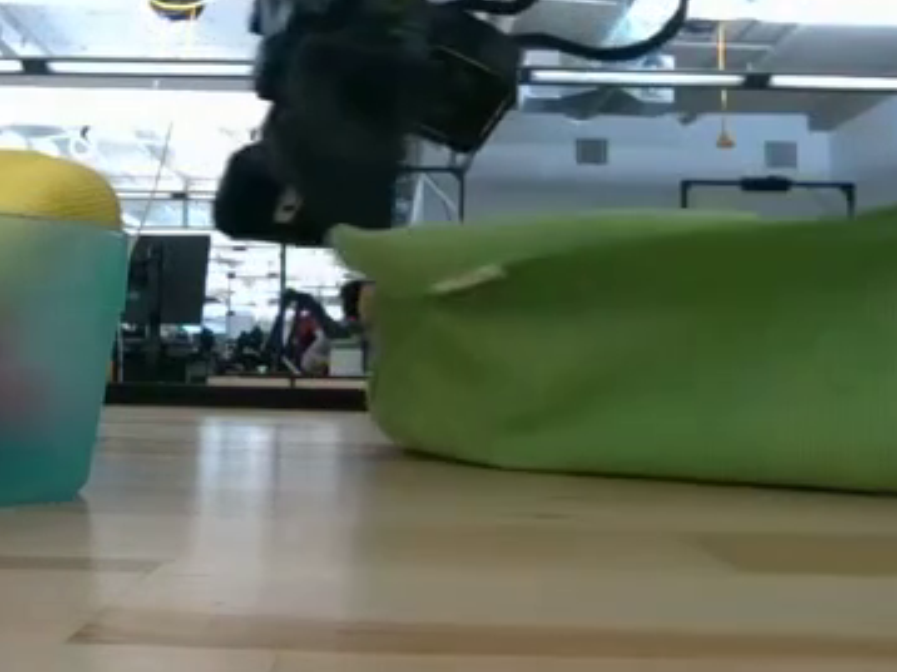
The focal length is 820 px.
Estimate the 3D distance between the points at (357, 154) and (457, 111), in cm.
8.5
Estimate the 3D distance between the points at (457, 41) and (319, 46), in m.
0.08
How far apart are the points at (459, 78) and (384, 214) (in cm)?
9.1
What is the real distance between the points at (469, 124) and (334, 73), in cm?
9.0
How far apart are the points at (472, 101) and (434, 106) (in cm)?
1.7
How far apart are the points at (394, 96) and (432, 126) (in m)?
0.07
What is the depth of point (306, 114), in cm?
29.2
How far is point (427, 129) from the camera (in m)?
0.37
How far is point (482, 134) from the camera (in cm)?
37.2
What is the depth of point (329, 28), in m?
0.30
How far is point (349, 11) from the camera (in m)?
0.30
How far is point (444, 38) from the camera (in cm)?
33.7
